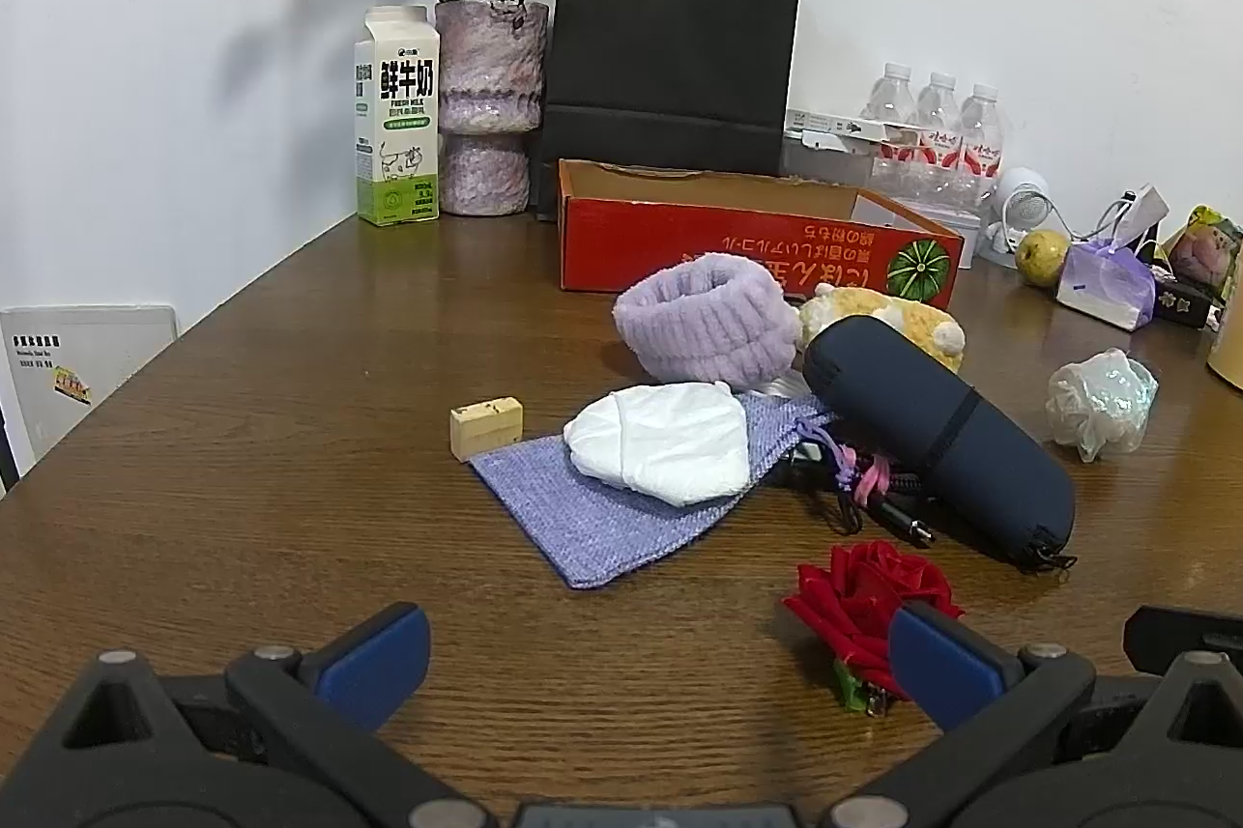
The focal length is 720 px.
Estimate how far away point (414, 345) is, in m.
0.42
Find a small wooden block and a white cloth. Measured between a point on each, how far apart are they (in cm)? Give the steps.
Small wooden block: pixel (484, 427), depth ≈ 30.4 cm
White cloth: pixel (664, 442), depth ≈ 29.5 cm
Offset in the image plane ≈ 7.7 cm
Depth offset = 30.4 - 29.5 = 0.9 cm
Straight-line distance = √(offset in the image plane² + depth offset²) = √(7.7² + 0.9²) = 7.8 cm
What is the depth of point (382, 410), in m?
0.35
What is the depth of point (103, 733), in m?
0.07
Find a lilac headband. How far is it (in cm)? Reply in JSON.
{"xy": [702, 322], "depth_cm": 34.5}
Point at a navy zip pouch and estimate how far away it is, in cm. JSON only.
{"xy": [939, 436], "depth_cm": 27.9}
